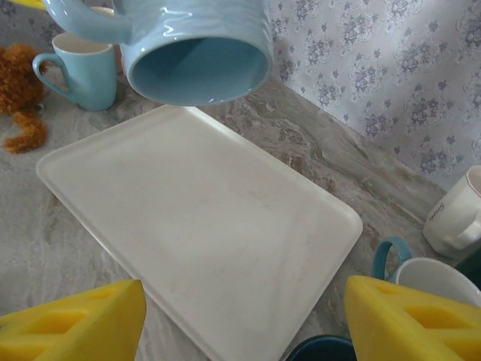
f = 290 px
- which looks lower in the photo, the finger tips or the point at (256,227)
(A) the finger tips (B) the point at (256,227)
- (A)
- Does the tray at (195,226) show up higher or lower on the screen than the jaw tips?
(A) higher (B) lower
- (A)
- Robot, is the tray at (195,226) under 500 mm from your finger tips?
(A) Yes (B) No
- (A)
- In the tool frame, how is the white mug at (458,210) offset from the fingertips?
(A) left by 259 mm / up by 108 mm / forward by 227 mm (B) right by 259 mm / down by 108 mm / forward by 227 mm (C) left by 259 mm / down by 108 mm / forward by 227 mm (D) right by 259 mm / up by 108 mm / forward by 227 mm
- (B)
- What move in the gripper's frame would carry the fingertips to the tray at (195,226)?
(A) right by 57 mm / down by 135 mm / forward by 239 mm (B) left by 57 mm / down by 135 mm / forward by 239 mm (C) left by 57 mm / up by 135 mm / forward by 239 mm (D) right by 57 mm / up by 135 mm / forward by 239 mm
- (B)
